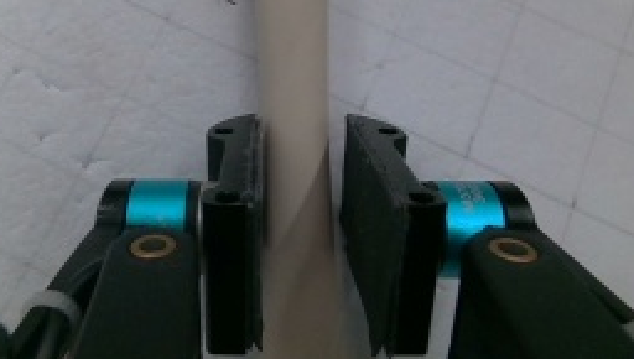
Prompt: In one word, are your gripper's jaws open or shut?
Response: Open

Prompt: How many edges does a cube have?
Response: A cube has twelve edges.

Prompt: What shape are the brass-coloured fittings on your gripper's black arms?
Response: Round rings

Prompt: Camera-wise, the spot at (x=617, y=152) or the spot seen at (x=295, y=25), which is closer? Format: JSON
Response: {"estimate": "spot seen at (x=295, y=25)"}

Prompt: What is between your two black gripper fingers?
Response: A pale beige rod

